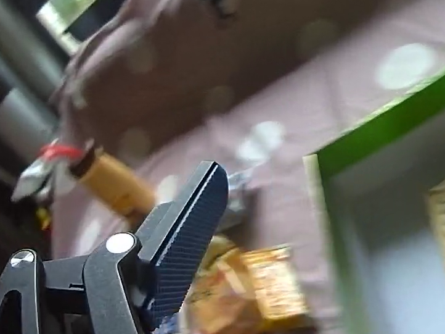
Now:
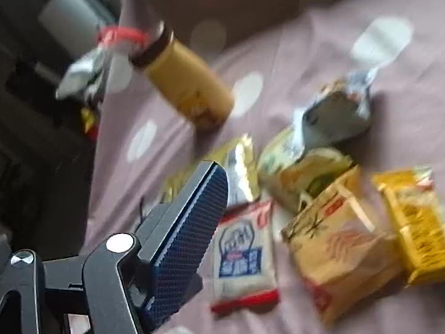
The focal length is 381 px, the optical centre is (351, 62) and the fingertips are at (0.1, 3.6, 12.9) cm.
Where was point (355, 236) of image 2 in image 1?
[232, 298]
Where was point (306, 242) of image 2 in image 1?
[202, 305]
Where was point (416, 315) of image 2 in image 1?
out of view
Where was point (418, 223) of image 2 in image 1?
[272, 286]
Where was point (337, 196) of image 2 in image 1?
[218, 270]
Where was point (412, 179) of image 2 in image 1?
[272, 255]
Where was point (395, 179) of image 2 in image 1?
[259, 256]
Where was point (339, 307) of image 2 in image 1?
out of view
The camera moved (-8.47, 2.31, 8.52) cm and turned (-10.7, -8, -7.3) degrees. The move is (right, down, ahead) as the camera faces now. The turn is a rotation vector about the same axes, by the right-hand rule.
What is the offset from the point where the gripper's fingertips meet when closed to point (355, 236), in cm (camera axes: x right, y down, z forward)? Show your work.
In image 1: (232, 298)
Lens distortion: too large to triangulate
Depth by eye ≈ 22.6 cm
Right of the camera ≈ 0.3 cm
Down from the camera ≈ 11.1 cm
Offset = (right, down, depth) - fingertips = (0.3, 11.1, 22.6) - (0.1, 3.6, 12.9) = (0.2, 7.5, 9.7) cm
Between the fingers? no
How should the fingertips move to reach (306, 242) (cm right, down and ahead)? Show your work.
In image 1: (202, 305)
Lens distortion: too large to triangulate
Depth by eye ≈ 24.0 cm
Right of the camera ≈ -3.1 cm
Down from the camera ≈ 12.3 cm
Offset = (right, down, depth) - fingertips = (-3.1, 12.3, 24.0) - (0.1, 3.6, 12.9) = (-3.2, 8.7, 11.1) cm
Between the fingers? no
